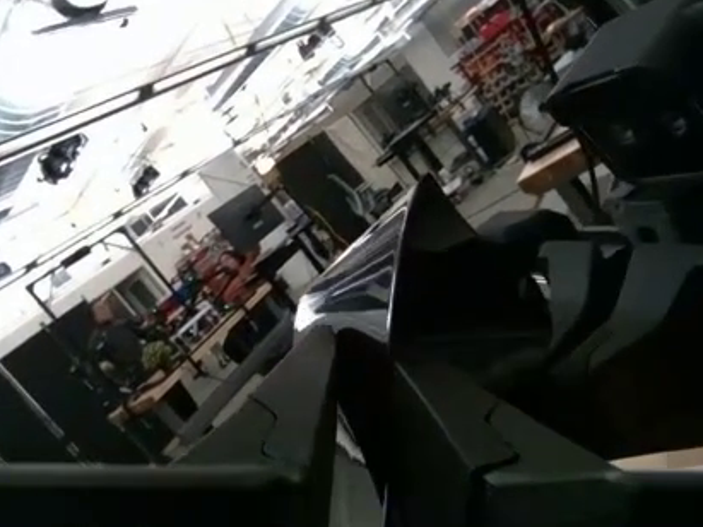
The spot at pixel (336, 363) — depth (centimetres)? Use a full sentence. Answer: Along the camera's viewing axis, the spot at pixel (336, 363) is 9.3 centimetres out.
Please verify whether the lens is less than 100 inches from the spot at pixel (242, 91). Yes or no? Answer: no
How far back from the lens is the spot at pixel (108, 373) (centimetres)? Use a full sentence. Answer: The depth of the spot at pixel (108, 373) is 346.1 centimetres.
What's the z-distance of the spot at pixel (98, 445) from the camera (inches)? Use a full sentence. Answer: In camera coordinates, the spot at pixel (98, 445) has a depth of 136.3 inches.
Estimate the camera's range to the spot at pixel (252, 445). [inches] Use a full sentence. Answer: From the lens, the spot at pixel (252, 445) is about 2.4 inches away.
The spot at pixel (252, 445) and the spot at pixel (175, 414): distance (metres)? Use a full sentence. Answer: Between the spot at pixel (252, 445) and the spot at pixel (175, 414), the distance is 3.547 metres.
